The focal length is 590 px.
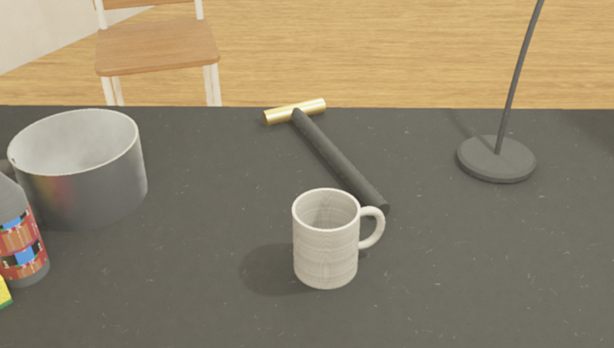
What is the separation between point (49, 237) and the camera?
78.3 cm

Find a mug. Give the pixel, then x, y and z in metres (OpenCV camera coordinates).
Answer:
(329, 247), at (0.026, 0.083, 0.664)

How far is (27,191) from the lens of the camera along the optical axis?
30.32 inches

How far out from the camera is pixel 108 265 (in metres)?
0.739

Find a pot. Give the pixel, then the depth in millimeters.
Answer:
[77,152], 903 millimeters

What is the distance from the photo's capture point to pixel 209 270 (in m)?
0.730

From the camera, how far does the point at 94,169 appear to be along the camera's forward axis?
74.7cm

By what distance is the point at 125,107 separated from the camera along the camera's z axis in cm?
107.2

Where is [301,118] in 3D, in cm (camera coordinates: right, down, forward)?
(-0.9, -9.2, 98.5)

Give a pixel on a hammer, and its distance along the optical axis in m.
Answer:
(326, 148), 0.912 m

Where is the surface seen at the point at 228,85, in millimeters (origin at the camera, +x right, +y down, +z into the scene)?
(-394, -440, 2924)

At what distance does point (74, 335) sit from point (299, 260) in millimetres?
264

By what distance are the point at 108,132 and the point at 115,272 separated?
9.98 inches

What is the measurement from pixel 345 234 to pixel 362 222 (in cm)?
14.7

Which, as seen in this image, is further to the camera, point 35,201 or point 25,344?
point 35,201

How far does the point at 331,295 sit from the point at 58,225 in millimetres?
382

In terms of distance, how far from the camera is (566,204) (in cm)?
83.1

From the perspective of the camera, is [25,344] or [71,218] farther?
[71,218]

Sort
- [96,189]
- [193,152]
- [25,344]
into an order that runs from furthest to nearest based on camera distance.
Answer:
[193,152], [96,189], [25,344]

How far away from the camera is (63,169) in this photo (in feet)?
2.956
